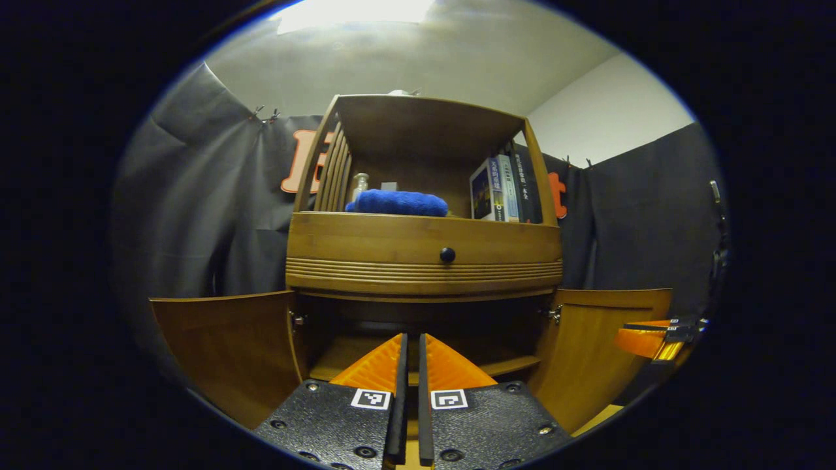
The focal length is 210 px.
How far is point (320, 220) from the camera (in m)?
0.320
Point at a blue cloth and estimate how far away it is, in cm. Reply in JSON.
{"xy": [405, 203], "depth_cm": 37.2}
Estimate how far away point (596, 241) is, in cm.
82.5
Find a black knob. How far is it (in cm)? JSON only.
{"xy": [448, 253], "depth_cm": 32.4}
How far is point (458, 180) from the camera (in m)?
0.731
